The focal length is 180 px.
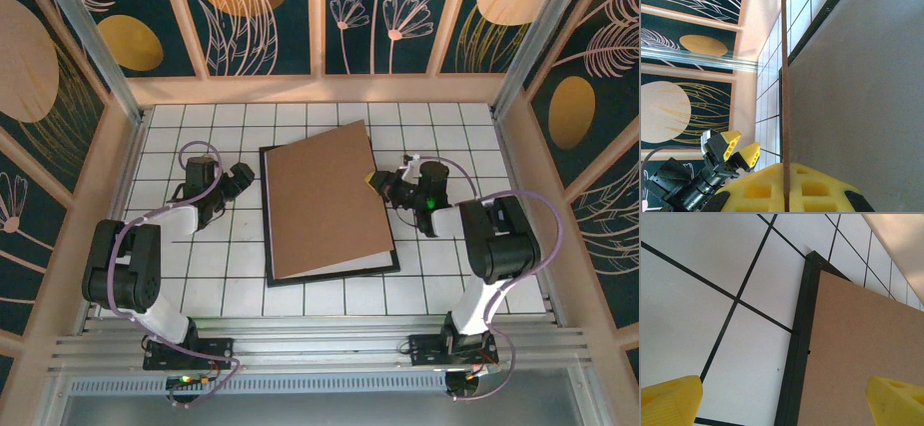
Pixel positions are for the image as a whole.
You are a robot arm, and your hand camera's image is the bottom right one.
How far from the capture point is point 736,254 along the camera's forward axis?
166mm

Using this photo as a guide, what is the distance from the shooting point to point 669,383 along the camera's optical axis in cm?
8.1

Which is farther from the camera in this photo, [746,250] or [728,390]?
[746,250]

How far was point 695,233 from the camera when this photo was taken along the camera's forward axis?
0.145 metres

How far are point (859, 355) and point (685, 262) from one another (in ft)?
0.733

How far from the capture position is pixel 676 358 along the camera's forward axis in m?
0.125

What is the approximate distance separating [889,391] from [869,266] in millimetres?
322

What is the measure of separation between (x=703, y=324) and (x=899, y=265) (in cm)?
48.4

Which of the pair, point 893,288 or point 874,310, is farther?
point 893,288

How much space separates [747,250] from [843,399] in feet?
0.647

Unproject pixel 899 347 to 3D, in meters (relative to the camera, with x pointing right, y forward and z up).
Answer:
(0.184, 0.269, -0.042)

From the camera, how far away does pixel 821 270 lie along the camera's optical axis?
0.225 metres

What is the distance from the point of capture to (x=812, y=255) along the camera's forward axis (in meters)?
0.221

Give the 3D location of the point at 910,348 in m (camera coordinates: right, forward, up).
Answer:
(0.210, 0.282, -0.045)

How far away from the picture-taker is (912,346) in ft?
0.943

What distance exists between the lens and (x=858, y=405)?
216 mm
